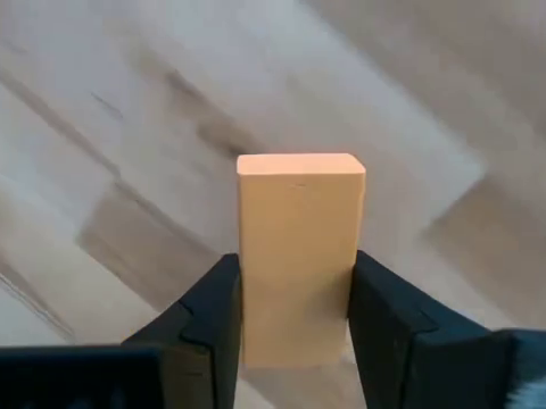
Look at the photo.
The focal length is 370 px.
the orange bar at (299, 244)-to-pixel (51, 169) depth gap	6 cm
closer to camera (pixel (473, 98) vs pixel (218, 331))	pixel (218, 331)
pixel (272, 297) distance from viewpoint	10 cm
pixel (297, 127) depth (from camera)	13 cm
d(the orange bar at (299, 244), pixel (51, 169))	12 cm
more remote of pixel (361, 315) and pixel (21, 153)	pixel (21, 153)
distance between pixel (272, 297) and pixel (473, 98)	9 cm
